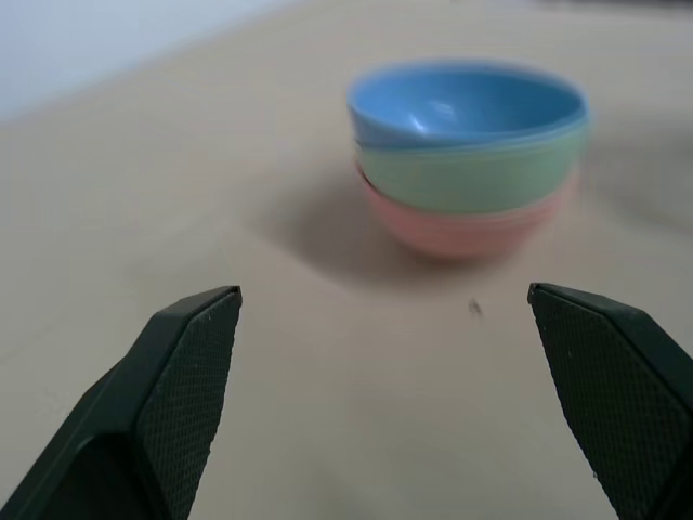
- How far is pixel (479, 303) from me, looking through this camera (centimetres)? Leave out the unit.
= 24.7
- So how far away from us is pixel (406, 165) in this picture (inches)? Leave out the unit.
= 8.9
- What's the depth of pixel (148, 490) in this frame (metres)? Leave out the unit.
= 0.060
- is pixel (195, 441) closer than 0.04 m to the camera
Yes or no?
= no
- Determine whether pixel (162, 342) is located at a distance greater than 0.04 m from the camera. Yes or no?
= yes
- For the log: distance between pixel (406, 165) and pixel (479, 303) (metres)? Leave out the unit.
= 0.090
